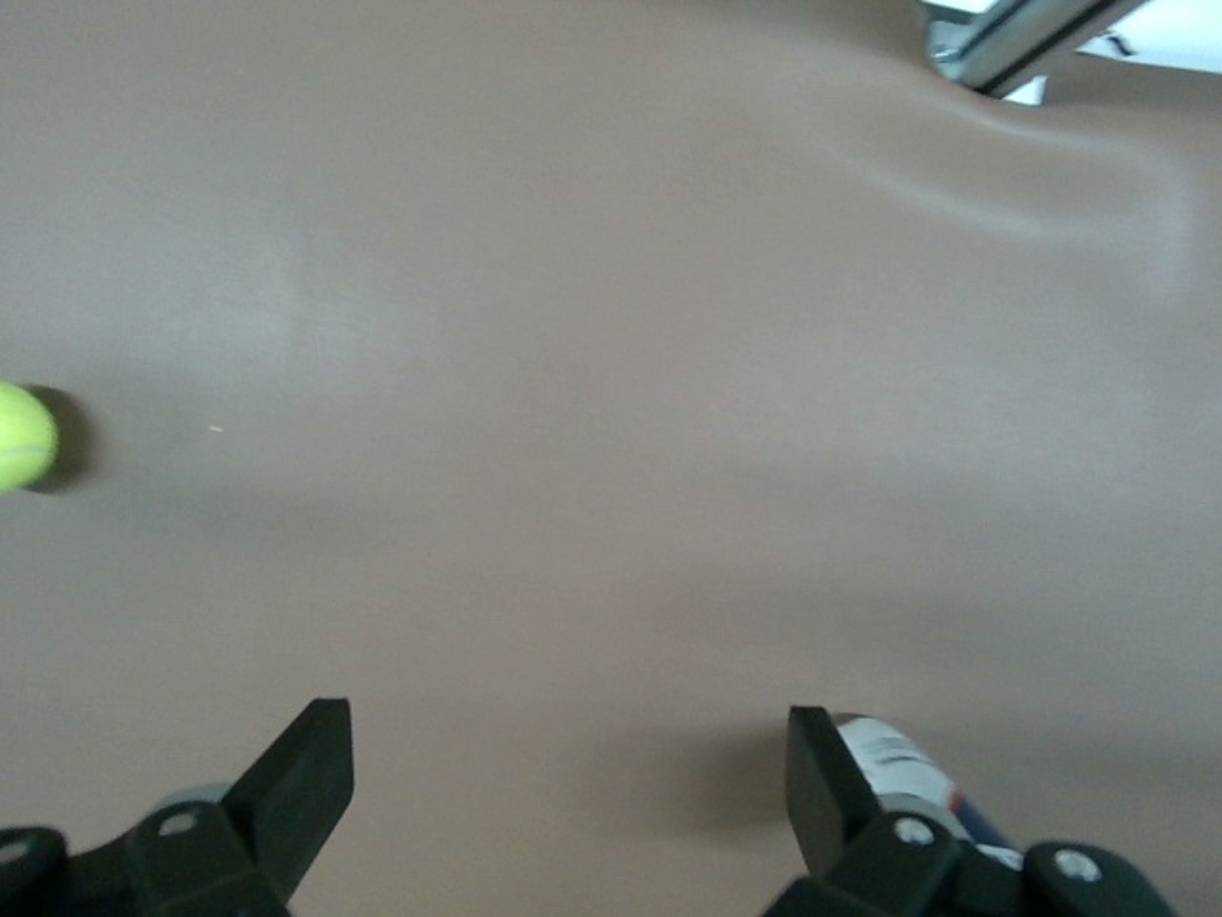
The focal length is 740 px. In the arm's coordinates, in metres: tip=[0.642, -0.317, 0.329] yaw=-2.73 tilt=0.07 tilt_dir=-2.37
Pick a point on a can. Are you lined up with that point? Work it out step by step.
Can: pixel (902, 765)
Spot straight below the gripper: (568, 529)
Offset right in the picture ≈ 0.203 m
Offset up in the picture ≈ -0.147 m
Picture right, in the arm's axes = (cos(yaw), sin(yaw)) = (cos(-2.73), sin(-2.73)) = (-0.916, -0.400)
Picture up, in the arm's axes = (-sin(yaw), cos(yaw)) = (0.400, -0.916)
Move = offset right × picture right + offset up × picture up = 0.203 × (-0.916, -0.400) + (-0.147) × (0.400, -0.916) = (-0.245, 0.053) m
New position = tip + move = (0.642, -0.317) + (-0.245, 0.053) = (0.397, -0.264) m
Length of the move = √((-0.245)² + 0.053²) = 0.251 m
Lined up (within 0.02 m)? 0.251 ≥ 0.02, so no
